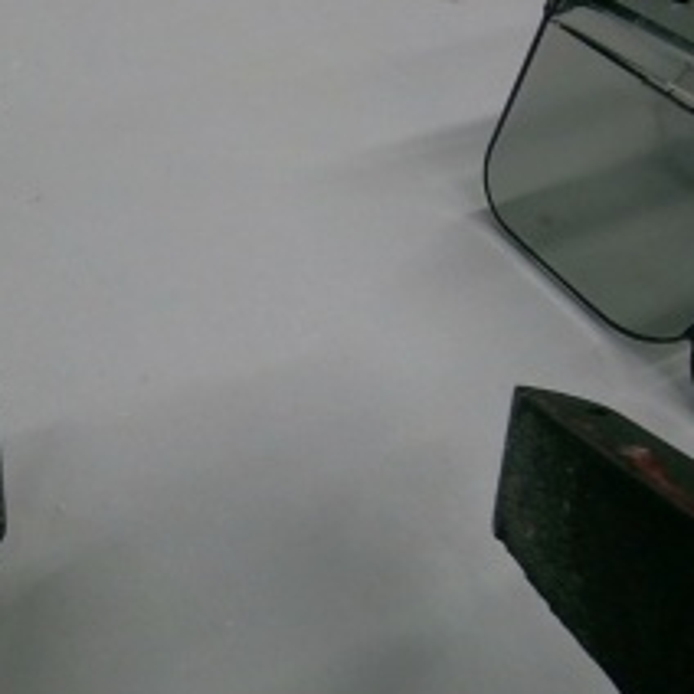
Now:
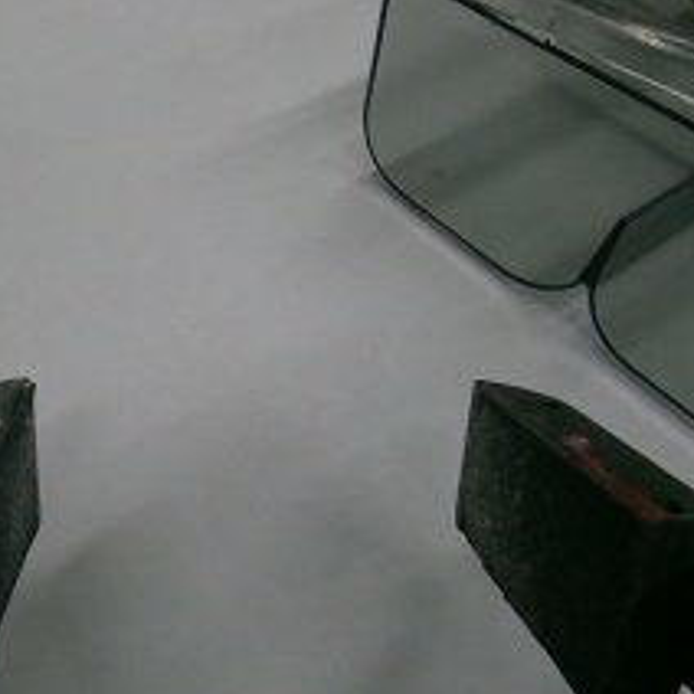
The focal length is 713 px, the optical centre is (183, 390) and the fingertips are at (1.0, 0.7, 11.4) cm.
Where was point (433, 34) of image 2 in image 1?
[572, 83]
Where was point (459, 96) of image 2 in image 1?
[587, 145]
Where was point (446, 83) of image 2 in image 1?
[576, 131]
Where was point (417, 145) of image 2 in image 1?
[532, 189]
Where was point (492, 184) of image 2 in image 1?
[606, 234]
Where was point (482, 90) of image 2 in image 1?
[611, 141]
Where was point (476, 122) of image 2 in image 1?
[599, 172]
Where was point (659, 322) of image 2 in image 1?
out of view
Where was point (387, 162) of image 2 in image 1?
[501, 201]
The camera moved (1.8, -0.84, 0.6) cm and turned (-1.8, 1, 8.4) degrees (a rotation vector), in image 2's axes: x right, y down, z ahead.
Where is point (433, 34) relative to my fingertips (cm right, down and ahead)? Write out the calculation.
Match in image 1: (572, 83)
Lens distortion: small
With the camera's turn undone = (572, 83) rotated by (1.8, -1, -8.4) degrees = (511, 6)
Shift in x = 511 - 433 = 78 px
Pixels from centre = 511 - 183 = 328 px
Depth = (focal length * move right - pixels from centre * move ahead) / shift = (713 * 1.8 - 328 * 0.6) / 78 = (1283.4 - 196.8) / 78 = 1086.6 / 78 = 13.9 cm
Right of the camera = (x - centre x) * depth / focal length = (433 - 183) * 13.9 / 713 = 4.9 cm
Down from the camera = (y - centre y) * depth / focal length = (34 - 390) * 13.9 / 713 = -6.9 cm
From the fingertips = (right, down, depth) - fingertips = (4.9, -6.9, 13.9) - (1.0, 0.7, 11.4) = (3.9, -7.6, 2.5) cm
Would closing now pinch that exact spot? no
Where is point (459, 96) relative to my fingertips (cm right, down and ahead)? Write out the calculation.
Match in image 1: (587, 145)
Lens distortion: small
With the camera's turn undone = (587, 145) rotated by (1.8, -1, -8.4) degrees = (534, 66)
Shift in x = 534 - 459 = 75 px
Pixels from centre = 534 - 183 = 351 px
Depth = (focal length * move right - pixels from centre * move ahead) / shift = (713 * 1.8 - 351 * 0.6) / 75 = (1283.4 - 210.6) / 75 = 1072.8 / 75 = 14.3 cm
Right of the camera = (x - centre x) * depth / focal length = (459 - 183) * 14.3 / 713 = 5.5 cm
Down from the camera = (y - centre y) * depth / focal length = (96 - 390) * 14.3 / 713 = -5.9 cm
From the fingertips = (right, down, depth) - fingertips = (5.5, -5.9, 14.3) - (1.0, 0.7, 11.4) = (4.5, -6.6, 2.9) cm
Would closing now pinch that exact spot? no
